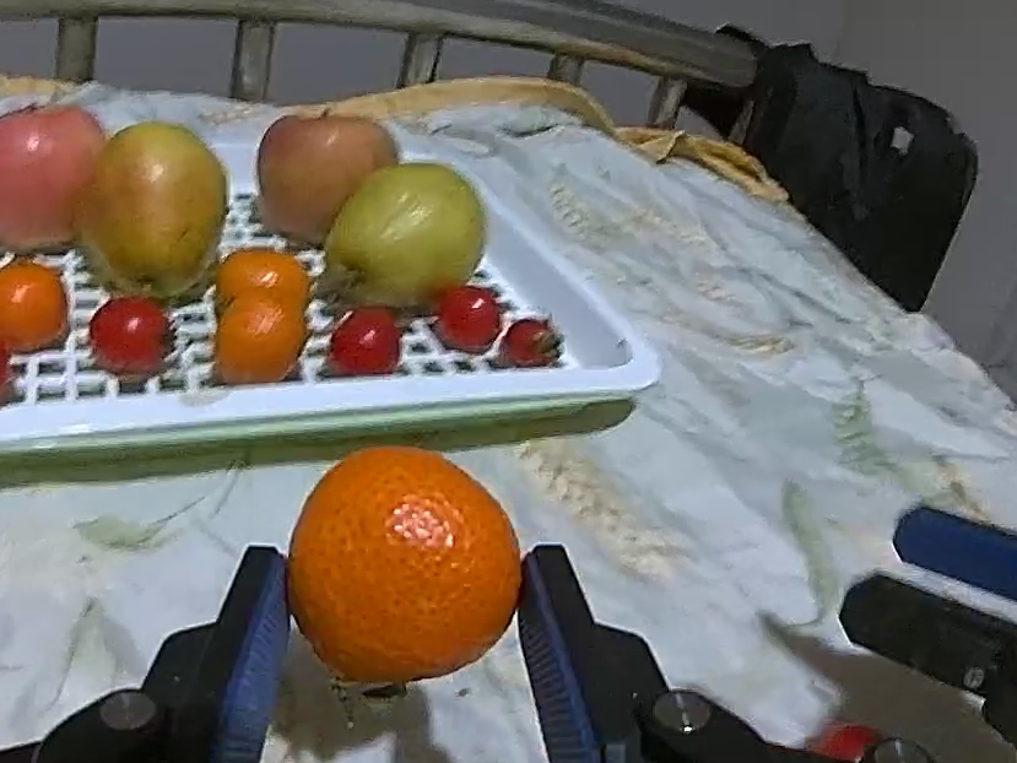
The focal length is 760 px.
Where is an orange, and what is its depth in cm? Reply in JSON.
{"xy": [404, 566], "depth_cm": 10.7}
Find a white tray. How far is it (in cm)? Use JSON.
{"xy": [279, 415], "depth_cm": 24.1}
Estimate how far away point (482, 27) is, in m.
0.59
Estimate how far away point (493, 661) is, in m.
0.22
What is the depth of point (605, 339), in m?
0.34
